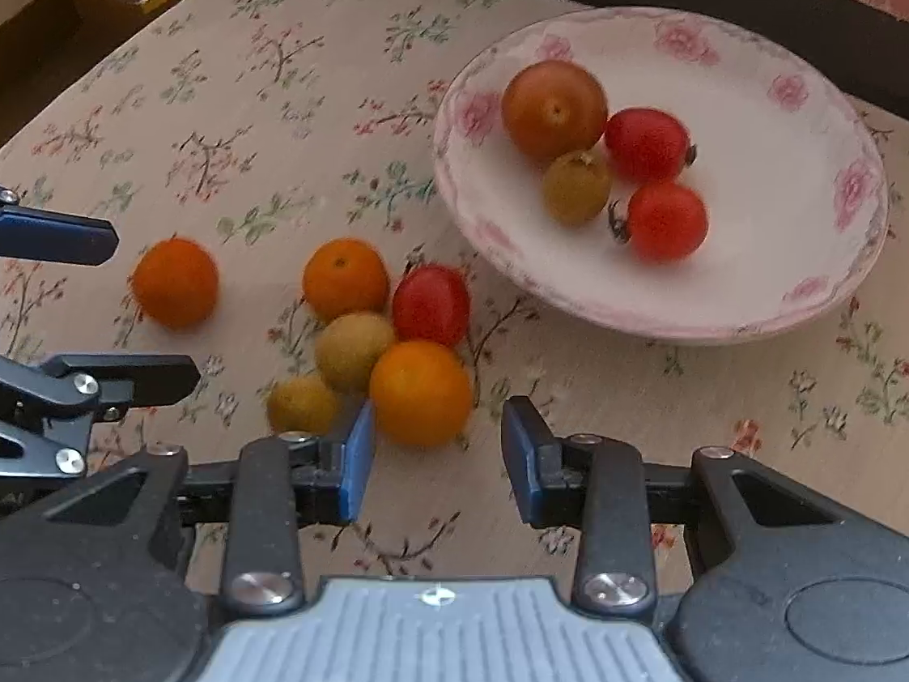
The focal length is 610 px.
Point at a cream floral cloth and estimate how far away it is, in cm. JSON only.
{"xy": [262, 125], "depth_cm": 29.6}
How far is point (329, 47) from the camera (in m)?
0.331
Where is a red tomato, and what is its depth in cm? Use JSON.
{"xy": [429, 304], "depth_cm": 19.5}
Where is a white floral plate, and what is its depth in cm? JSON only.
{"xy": [788, 176], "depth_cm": 21.9}
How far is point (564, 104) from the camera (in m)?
0.216
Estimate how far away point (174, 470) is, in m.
0.082
